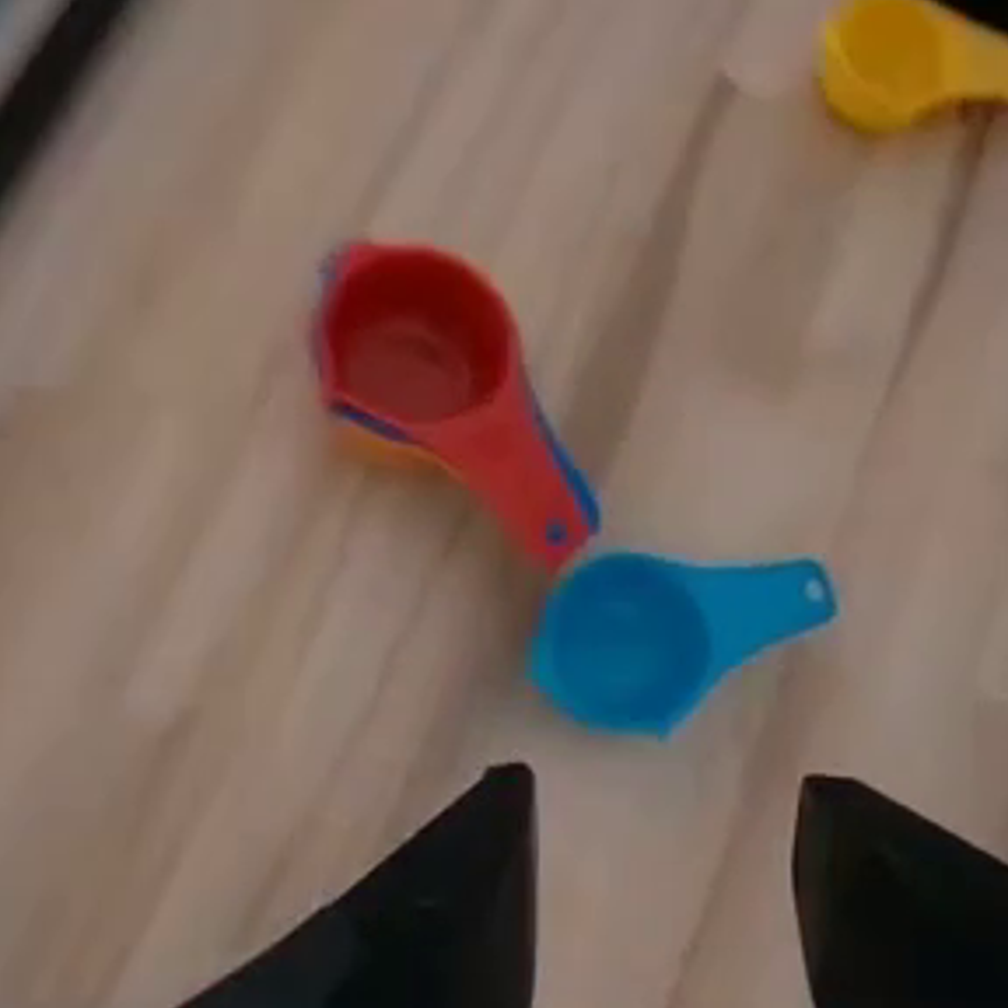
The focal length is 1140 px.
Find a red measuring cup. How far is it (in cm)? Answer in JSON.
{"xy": [421, 365], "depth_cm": 47.8}
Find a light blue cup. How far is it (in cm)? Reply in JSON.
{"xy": [656, 624], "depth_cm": 47.5}
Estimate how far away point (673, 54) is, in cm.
56.4
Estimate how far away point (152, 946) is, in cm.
42.7
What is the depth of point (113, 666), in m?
0.443
